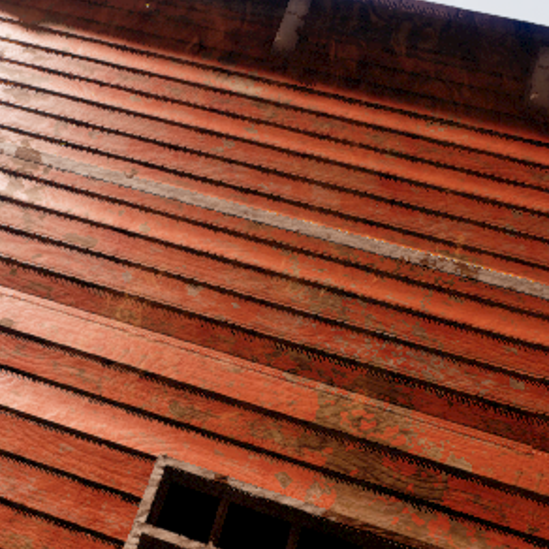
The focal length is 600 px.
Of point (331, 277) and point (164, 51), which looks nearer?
point (331, 277)

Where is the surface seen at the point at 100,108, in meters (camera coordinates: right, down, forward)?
(-1.20, -1.11, 4.21)

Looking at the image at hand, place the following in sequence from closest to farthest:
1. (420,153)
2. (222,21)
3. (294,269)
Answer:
1. (294,269)
2. (420,153)
3. (222,21)

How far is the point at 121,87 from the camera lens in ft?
14.3

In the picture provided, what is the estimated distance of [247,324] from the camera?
3292 millimetres

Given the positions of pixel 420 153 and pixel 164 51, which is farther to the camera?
pixel 164 51

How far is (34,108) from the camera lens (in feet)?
13.4

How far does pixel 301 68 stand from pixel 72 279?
2.42 meters

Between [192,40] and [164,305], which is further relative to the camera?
[192,40]

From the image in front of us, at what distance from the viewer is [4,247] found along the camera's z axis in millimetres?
3334

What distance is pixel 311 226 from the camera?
381cm

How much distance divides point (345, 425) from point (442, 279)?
115cm

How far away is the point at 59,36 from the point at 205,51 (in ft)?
3.58

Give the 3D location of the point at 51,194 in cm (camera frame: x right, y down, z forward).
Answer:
(-137, -49, 365)

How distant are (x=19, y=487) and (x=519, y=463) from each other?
2.39 meters

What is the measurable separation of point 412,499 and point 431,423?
42 centimetres

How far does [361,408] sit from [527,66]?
3.15 metres

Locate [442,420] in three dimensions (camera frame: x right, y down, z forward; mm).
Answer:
(824, 752, 3158)

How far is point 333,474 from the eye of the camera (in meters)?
2.85

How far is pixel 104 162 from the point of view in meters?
3.88

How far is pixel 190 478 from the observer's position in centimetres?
270

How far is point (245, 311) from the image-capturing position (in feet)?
11.0

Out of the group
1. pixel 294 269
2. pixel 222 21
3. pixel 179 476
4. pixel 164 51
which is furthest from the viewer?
pixel 222 21
